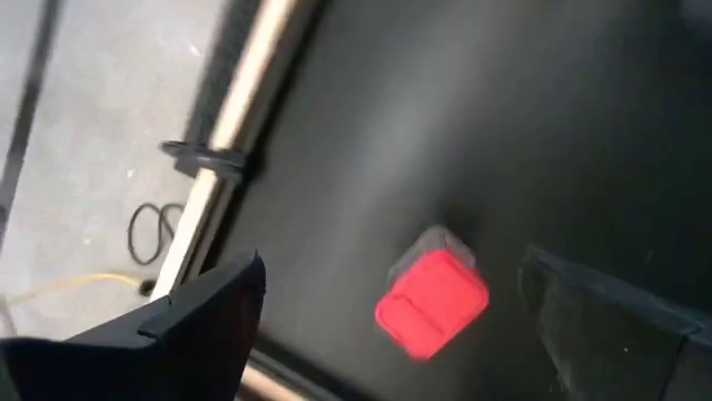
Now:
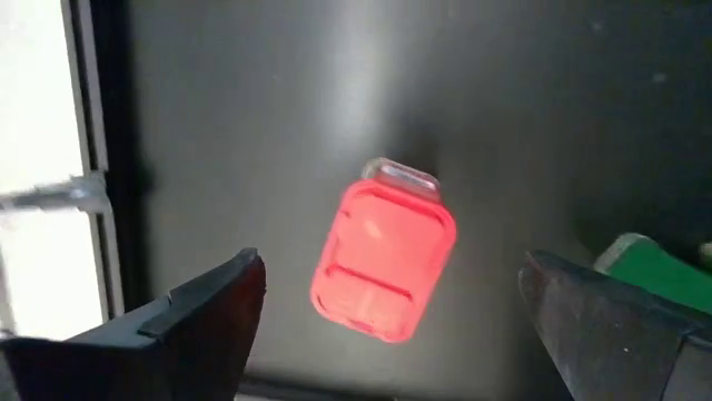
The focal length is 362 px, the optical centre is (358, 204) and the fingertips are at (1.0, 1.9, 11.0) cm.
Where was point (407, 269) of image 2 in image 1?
[447, 314]
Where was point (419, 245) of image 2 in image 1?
[460, 303]
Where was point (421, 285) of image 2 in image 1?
[451, 328]
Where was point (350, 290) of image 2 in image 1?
[404, 314]
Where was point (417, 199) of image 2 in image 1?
[466, 271]
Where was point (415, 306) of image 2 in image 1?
[441, 340]
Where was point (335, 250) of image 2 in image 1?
[406, 284]
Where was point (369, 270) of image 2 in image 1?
[421, 306]
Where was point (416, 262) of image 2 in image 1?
[454, 313]
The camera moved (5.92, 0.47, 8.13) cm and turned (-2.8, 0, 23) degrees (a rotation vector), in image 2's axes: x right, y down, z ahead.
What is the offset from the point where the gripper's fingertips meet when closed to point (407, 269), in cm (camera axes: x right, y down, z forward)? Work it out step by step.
Same point in image 1: (447, 314)
Lens distortion: small
Without the rotation = (447, 314) rotated by (2.8, 0, -23) degrees = (478, 253)
Parallax in x = 478 - 407 = 71 px
Pixels from centre = 478 - 358 = 120 px
Depth = (focal length × move right - pixels from centre × move ahead) / parallax = (362 × 5.92 - 120 × 8.13) / 71 = (2143.04 - 975.6) / 71 = 1167.44 / 71 = 16.4 cm
Right of the camera = (x - centre x) × depth / focal length = (407 - 358) × 16.4 / 362 = 2.2 cm
Down from the camera = (y - centre y) × depth / focal length = (269 - 204) × 16.4 / 362 = 2.9 cm
From the fingertips = (right, down, depth) - fingertips = (2.2, 2.9, 16.4) - (1.0, 1.9, 11.0) = (1.2, 1.0, 5.4) cm
Would closing now pinch that exact spot? no
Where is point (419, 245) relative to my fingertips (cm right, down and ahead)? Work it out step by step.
Same point in image 1: (460, 303)
Lens distortion: small
Without the rotation = (460, 303) rotated by (2.8, 0, -23) degrees = (486, 238)
Parallax in x = 486 - 419 = 67 px
Pixels from centre = 486 - 358 = 128 px
Depth = (focal length × move right - pixels from centre × move ahead) / parallax = (362 × 5.92 - 128 × 8.13) / 67 = (2143.04 - 1040.64) / 67 = 1102.4 / 67 = 16.5 cm
Right of the camera = (x - centre x) × depth / focal length = (419 - 358) × 16.5 / 362 = 2.8 cm
Down from the camera = (y - centre y) × depth / focal length = (245 - 204) × 16.5 / 362 = 1.9 cm
From the fingertips = (right, down, depth) - fingertips = (2.8, 1.9, 16.5) - (1.0, 1.9, 11.0) = (1.8, 0.0, 5.5) cm
Would closing now pinch that exact spot? no
